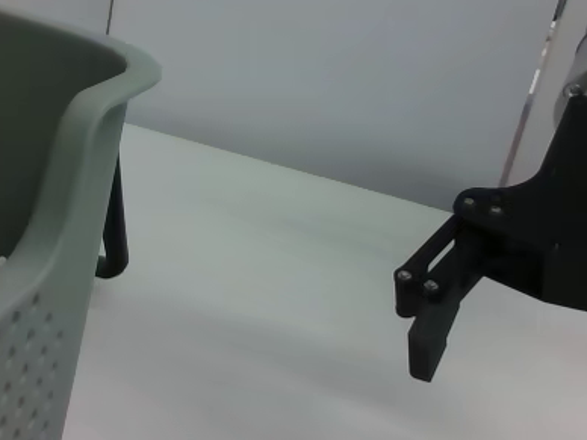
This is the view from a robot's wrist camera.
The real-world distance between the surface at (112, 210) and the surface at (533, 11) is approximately 0.467 metres.
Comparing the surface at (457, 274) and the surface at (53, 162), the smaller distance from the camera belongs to the surface at (53, 162).
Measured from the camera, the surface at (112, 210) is 0.494 metres away.
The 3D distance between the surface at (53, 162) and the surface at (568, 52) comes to 0.684 metres.
